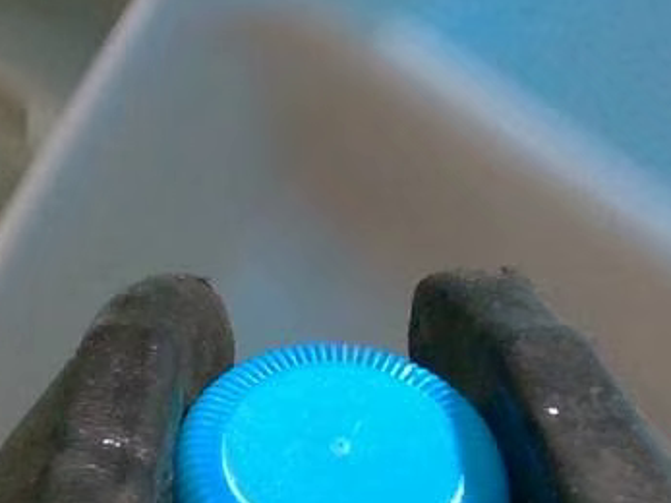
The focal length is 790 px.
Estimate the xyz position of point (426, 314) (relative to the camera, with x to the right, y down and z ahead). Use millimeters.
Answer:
(11, 8, 96)

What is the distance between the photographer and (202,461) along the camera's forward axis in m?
0.069

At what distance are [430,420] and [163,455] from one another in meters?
0.025

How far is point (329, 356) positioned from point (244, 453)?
14 mm

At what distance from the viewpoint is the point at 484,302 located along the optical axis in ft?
0.280

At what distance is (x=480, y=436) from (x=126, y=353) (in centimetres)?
3.4

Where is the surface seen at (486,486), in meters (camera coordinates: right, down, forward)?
(0.013, 0.021, 0.070)

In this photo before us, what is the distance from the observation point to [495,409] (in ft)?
0.246

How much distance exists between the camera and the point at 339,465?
0.070m

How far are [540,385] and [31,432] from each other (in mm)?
44

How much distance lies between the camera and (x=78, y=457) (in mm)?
60

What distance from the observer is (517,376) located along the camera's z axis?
0.241 feet

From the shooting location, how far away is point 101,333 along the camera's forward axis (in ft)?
0.239

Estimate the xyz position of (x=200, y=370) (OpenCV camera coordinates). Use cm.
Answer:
(-1.4, 1.3, 8.1)

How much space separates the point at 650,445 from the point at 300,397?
3.0 centimetres

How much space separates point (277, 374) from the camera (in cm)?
7.6

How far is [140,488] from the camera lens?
0.060 metres
